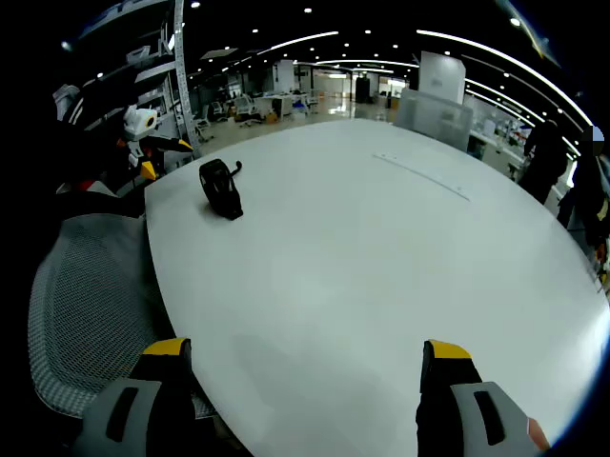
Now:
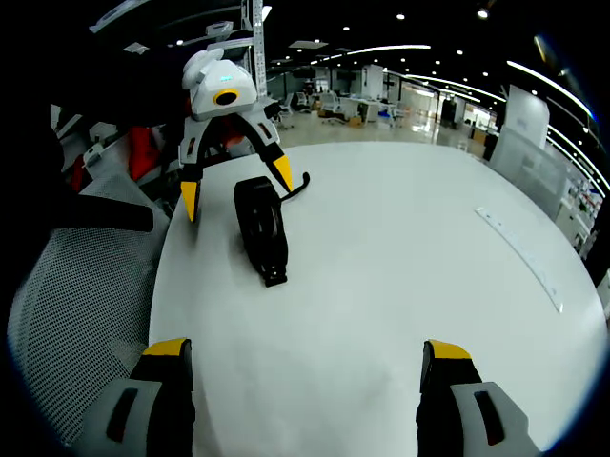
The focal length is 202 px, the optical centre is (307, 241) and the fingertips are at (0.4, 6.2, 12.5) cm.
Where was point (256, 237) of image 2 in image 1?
[219, 192]
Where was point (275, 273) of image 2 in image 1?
[237, 211]
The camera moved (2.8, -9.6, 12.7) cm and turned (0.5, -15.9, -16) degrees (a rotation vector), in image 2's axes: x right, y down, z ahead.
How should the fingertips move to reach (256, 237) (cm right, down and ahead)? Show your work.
Match in image 1: (219, 192)
Lens distortion: too large to triangulate
Depth ~ 21.1 cm
Right of the camera = (x - centre x) * depth / focal length = (256 - 307) * 21.1 / 202 = -5.3 cm
Down from the camera = (y - centre y) * depth / focal length = (237 - 241) * 21.1 / 202 = -0.4 cm
From the fingertips = (right, down, depth) - fingertips = (-5.3, -0.4, 21.1) - (0.4, 6.2, 12.5) = (-5.7, -6.6, 8.6) cm
Would the fingertips close on that exact spot? no
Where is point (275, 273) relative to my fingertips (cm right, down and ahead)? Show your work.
Match in image 1: (237, 211)
Lens distortion: small
Without the rotation = (237, 211) rotated by (-0.5, 15.9, 16) degrees = (305, 205)
Disparity in y = 205 - 273 = -68 px
Pixels from centre = 205 - 241 = -36 px
Depth = (focal length * move down - pixels from centre * move ahead) / disparity = (202 * (-9.6) - (-36) * 12.7) / (-68) = (-1939.2 - (-457.2)) / (-68) = -1482 / (-68) = 21.8 cm
Right of the camera = (x - centre x) * depth / focal length = (275 - 307) * 21.8 / 202 = -3.5 cm
Down from the camera = (y - centre y) * depth / focal length = (273 - 241) * 21.8 / 202 = 3.5 cm
From the fingertips = (right, down, depth) - fingertips = (-3.5, 3.5, 21.8) - (0.4, 6.2, 12.5) = (-3.9, -2.7, 9.3) cm
Would the fingertips close on that exact spot? no
